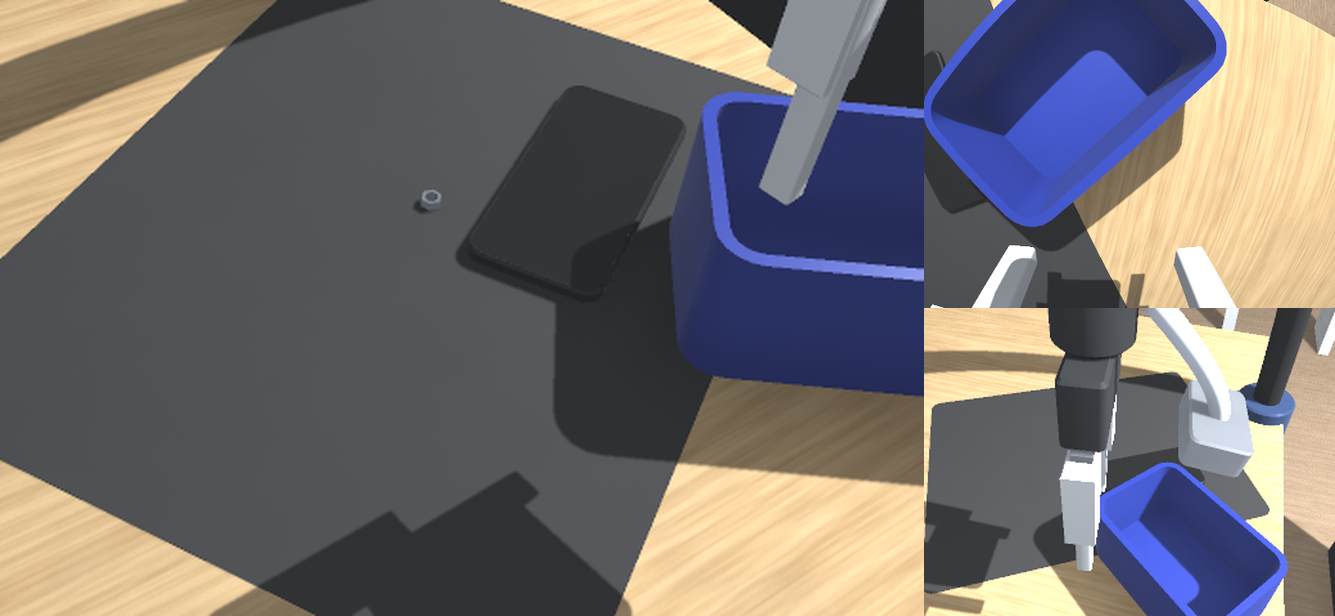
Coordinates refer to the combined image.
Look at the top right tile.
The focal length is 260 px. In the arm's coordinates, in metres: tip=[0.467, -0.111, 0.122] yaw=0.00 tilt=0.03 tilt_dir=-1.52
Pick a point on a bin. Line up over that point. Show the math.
Bin: at (1072, 74)
Spot straight below the gripper: (1106, 179)
Gap right in the picture ≈ -0.028 m
Gap up in the picture ≈ 0.090 m
Picture right, in the arm's axes = (cos(yaw), sin(yaw)) = (cos(0.00), sin(0.00)) = (1.000, 0.000)
Picture up, in the arm's axes = (-sin(yaw), cos(yaw)) = (0.000, 1.000)
Move = gap right × picture right + gap up × picture up = -0.028 × (1.000, 0.000) + 0.090 × (0.000, 1.000) = (-0.028, 0.090) m
Goal = tip + move = (0.467, -0.111) + (-0.028, 0.090) = (0.439, -0.021) m
Length of the move = √((-0.028)² + 0.090²) = 0.094 m
Already lined up (within 0.02 m)? 0.094 ≥ 0.02, so no
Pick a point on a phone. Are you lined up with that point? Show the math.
Phone: at (924, 146)
Spot straight below the gripper: (1106, 179)
Gap right in the picture ≈ -0.179 m
Gap up in the picture ≈ 0.030 m
Picture right, in the arm's axes = (cos(yaw), sin(yaw)) = (cos(0.00), sin(0.00)) = (1.000, 0.000)
Picture up, in the arm's axes = (-sin(yaw), cos(yaw)) = (0.000, 1.000)
Move = gap right × picture right + gap up × picture up = -0.179 × (1.000, 0.000) + 0.030 × (0.000, 1.000) = (-0.179, 0.030) m
Goal = tip + move = (0.467, -0.111) + (-0.179, 0.030) = (0.288, -0.081) m
Length of the move = √((-0.179)² + 0.030²) = 0.181 m
Lined up (within 0.02 m)? 0.181 ≥ 0.02, so no
